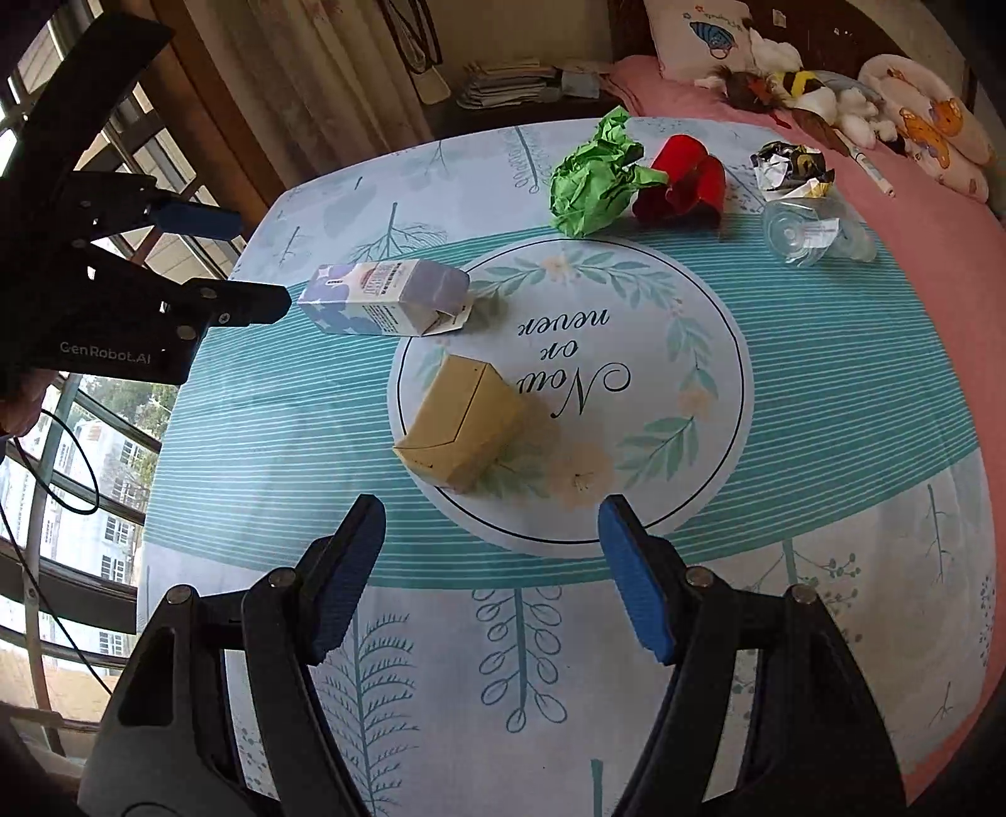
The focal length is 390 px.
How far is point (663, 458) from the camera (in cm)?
16.6
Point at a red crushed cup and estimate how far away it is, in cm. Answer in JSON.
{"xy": [683, 183], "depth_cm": 20.5}
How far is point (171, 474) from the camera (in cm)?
22.7
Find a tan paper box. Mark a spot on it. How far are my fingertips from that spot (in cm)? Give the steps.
Where the fingertips would meet: at (496, 500), depth ~ 12.9 cm
Tan paper box: at (463, 422), depth ~ 17.0 cm
Forward = object depth - fingertip depth = 17.0 - 12.9 = 4.1 cm
Right of the fingertips ~ -1.4 cm
Down from the fingertips ~ -2.4 cm
Straight-line distance = sqrt(forward**2 + right**2 + down**2) = sqrt(4.1**2 + (-1.4)**2 + (-2.4)**2) = 5.0 cm
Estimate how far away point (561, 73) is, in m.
0.79
